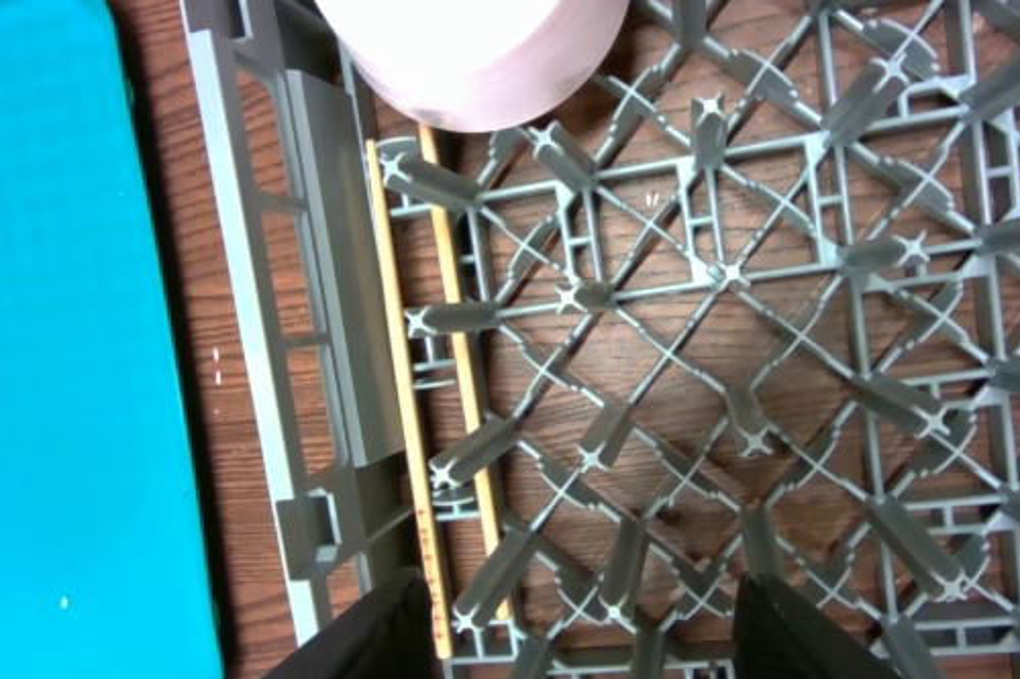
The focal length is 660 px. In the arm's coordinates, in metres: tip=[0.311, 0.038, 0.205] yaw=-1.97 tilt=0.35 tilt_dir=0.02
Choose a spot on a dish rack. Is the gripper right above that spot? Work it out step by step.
Dish rack: at (1002, 227)
Going straight down, the gripper lands at: (651, 392)
Offset right in the picture ≈ 0.129 m
Offset up in the picture ≈ 0.071 m
Picture right, in the arm's axes = (cos(yaw), sin(yaw)) = (cos(-1.97), sin(-1.97)) = (-0.389, -0.921)
Picture up, in the arm's axes = (-sin(yaw), cos(yaw)) = (0.921, -0.389)
Move = offset right * picture right + offset up * picture up = 0.129 * (-0.389, -0.921) + 0.071 * (0.921, -0.389) = (0.015, -0.146) m
Target = tip + move = (0.311, 0.038) + (0.015, -0.146) = (0.326, -0.108) m
Distance to move = sqrt(0.015^2 + (-0.146)^2) = 0.147 m
Lined up (within 0.02 m)? 0.147 >= 0.02, so no
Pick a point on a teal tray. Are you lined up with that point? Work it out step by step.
Teal tray: at (78, 651)
Going straight down, the gripper lands at: (651, 392)
Offset right in the picture ≈ -0.321 m
Offset up in the picture ≈ -0.159 m
Picture right, in the arm's axes = (cos(yaw), sin(yaw)) = (cos(-1.97), sin(-1.97)) = (-0.389, -0.921)
Picture up, in the arm's axes = (-sin(yaw), cos(yaw)) = (0.921, -0.389)
Move = offset right * picture right + offset up * picture up = -0.321 * (-0.389, -0.921) + (-0.159) * (0.921, -0.389) = (-0.022, 0.357) m
Target = tip + move = (0.311, 0.038) + (-0.022, 0.357) = (0.289, 0.395) m
Distance to move = sqrt((-0.022)^2 + 0.357^2) = 0.358 m
Lined up (within 0.02 m)? 0.358 >= 0.02, so no
